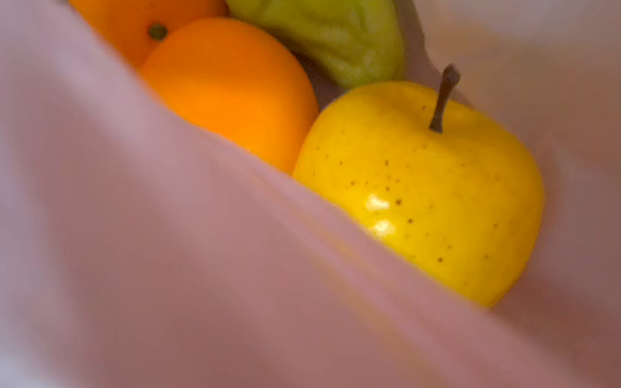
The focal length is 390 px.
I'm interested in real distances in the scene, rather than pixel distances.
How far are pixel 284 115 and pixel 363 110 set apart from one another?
0.028 m

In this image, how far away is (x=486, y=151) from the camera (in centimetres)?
10.5

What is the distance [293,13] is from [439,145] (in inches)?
2.84

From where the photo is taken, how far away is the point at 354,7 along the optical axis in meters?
0.135

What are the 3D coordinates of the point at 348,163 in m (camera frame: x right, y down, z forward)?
(0.010, -0.007, 0.106)

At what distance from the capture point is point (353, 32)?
13.9 centimetres

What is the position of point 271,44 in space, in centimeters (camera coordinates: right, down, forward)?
(-1.3, -4.7, 13.8)

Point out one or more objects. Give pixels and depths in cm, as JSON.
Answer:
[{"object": "fruit", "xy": [234, 86], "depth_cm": 12.4}]

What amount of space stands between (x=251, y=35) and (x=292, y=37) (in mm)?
18

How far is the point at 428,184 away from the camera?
100 millimetres

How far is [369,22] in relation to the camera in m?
0.135

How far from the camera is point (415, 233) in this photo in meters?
0.098

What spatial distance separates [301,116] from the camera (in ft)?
0.431

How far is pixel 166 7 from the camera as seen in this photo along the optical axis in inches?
5.70
